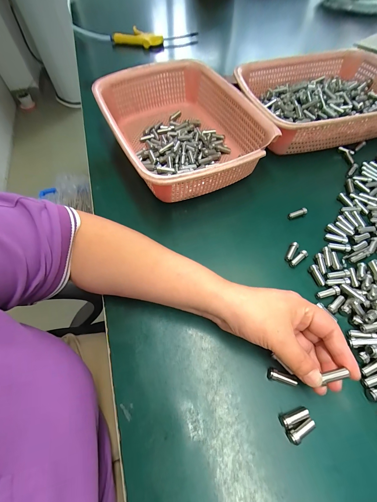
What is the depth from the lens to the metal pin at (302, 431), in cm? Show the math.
Opposite edges: (289, 440), (315, 424)
Physical size across the view ~ 2.8 cm
Size in the image = sqrt((315 - 289)**2 + (440 - 424)**2) = 31 px
Focal length ~ 240 px
Distance from the camera = focal length * physical size / size in the image = 240 * 2.8 / 31 = 21.7 cm
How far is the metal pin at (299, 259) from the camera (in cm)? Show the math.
Opposite edges: (290, 265), (307, 251)
Physical size across the view ~ 2.8 cm
Size in the image = sqrt((307 - 290)**2 + (265 - 251)**2) = 22 px
Distance from the camera = focal length * physical size / size in the image = 240 * 2.8 / 22 = 30.5 cm
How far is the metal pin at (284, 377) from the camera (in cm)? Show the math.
Opposite edges: (267, 372), (298, 383)
Physical size across the view ~ 3.3 cm
Size in the image = sqrt((298 - 267)**2 + (383 - 372)**2) = 33 px
Distance from the camera = focal length * physical size / size in the image = 240 * 3.3 / 33 = 24.0 cm
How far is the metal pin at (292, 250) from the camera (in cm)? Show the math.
Opposite edges: (295, 241), (287, 262)
Physical size across the view ~ 2.9 cm
Size in the image = sqrt((295 - 287)**2 + (262 - 241)**2) = 22 px
Distance from the camera = focal length * physical size / size in the image = 240 * 2.9 / 22 = 31.6 cm
